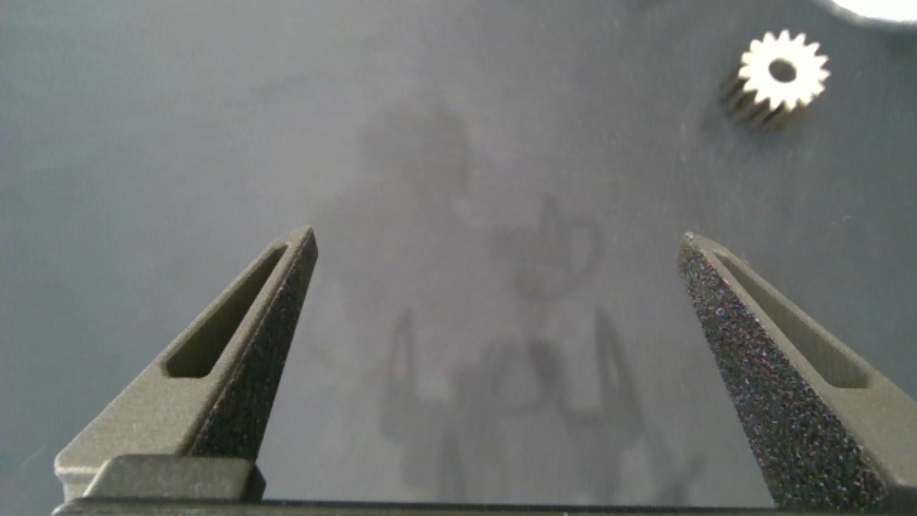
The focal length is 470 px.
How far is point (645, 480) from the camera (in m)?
0.232
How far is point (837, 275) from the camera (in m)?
0.240
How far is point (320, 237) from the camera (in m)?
0.266
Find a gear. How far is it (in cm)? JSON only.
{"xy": [775, 85], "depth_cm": 23.3}
